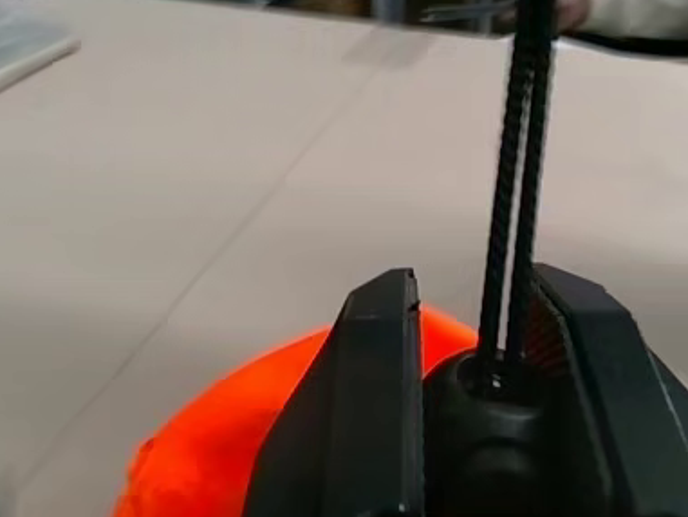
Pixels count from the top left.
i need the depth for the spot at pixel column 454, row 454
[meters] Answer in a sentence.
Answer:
In camera coordinates, the spot at pixel column 454, row 454 has a depth of 0.072 m.
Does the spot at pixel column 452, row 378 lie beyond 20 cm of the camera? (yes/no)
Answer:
no
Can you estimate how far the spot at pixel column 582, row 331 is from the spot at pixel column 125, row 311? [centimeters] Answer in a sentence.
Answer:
As the crow flies, the spot at pixel column 125, row 311 to the spot at pixel column 582, row 331 is 24.3 cm.
